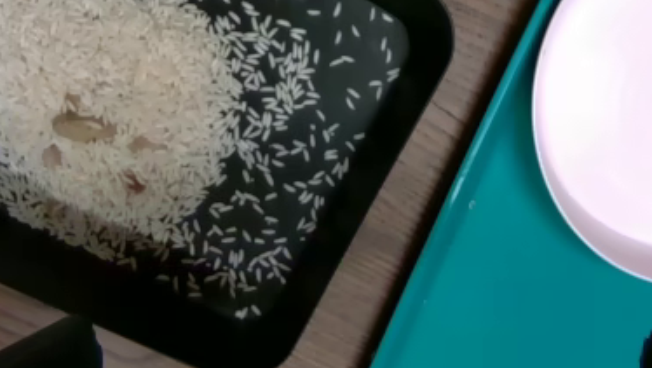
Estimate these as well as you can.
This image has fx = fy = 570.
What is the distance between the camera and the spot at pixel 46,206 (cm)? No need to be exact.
27 cm.
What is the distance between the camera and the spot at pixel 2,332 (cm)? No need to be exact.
28 cm.
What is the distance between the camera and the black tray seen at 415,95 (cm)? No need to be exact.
26 cm.
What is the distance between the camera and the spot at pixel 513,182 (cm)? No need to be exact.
28 cm.
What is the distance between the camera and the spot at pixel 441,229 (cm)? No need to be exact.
28 cm.
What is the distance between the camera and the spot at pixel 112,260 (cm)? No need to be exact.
28 cm.
